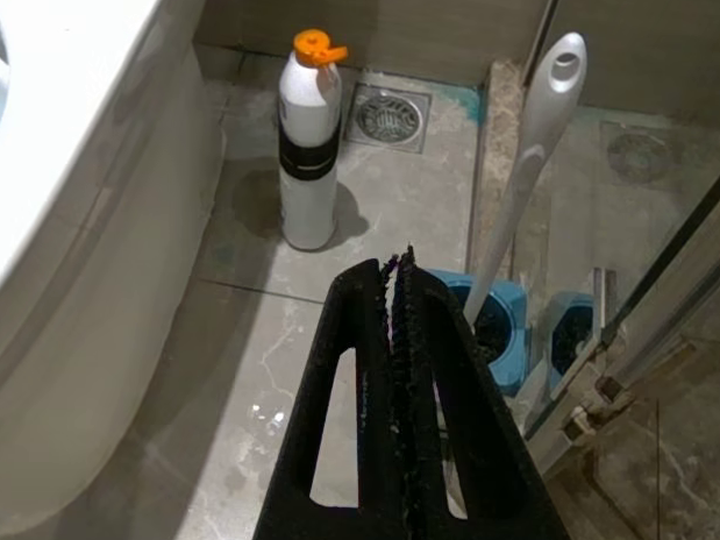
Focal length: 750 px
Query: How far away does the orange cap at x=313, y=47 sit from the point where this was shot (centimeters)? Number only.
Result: 66.0
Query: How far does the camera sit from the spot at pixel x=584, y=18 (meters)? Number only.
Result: 0.857
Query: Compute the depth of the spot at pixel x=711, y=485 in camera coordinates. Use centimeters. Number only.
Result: 74.7
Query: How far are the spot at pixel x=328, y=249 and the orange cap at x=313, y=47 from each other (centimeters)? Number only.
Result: 26.9
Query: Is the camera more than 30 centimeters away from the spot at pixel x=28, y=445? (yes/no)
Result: yes
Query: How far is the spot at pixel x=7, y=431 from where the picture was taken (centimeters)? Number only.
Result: 56.4
